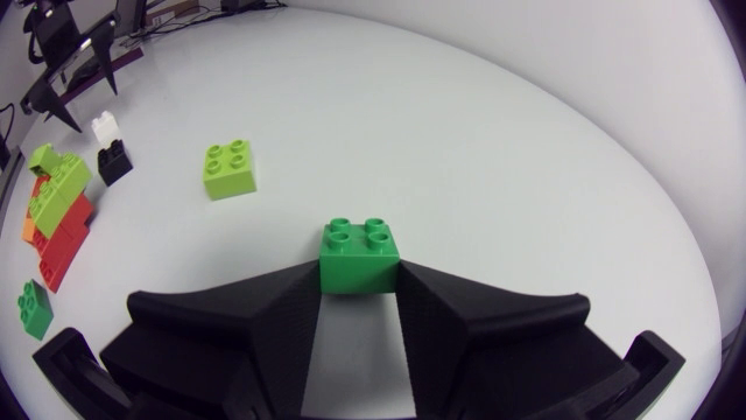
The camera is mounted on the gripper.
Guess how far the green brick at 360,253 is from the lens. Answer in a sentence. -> The green brick at 360,253 appears at a camera distance of 10.5 cm.
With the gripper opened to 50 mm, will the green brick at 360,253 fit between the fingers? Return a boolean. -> True
